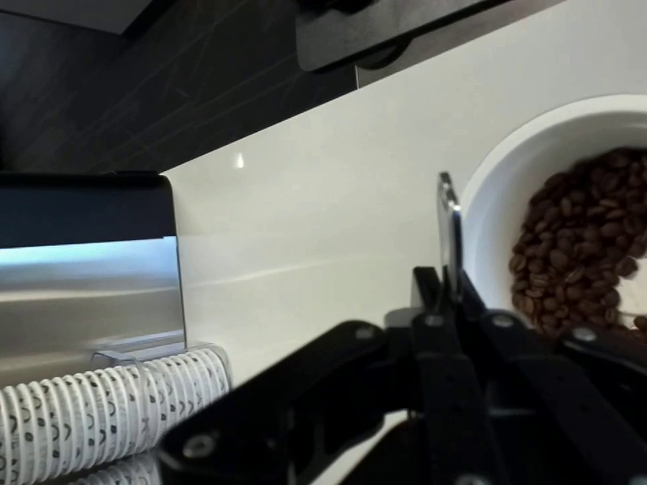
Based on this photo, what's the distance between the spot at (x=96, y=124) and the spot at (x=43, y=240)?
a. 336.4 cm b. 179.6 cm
a.
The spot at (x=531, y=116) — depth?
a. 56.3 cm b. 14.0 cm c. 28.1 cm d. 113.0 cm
c.
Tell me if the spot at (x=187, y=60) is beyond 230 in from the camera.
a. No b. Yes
a.
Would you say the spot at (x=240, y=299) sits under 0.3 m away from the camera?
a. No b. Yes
a.
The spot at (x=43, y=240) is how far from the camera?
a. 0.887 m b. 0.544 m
b.
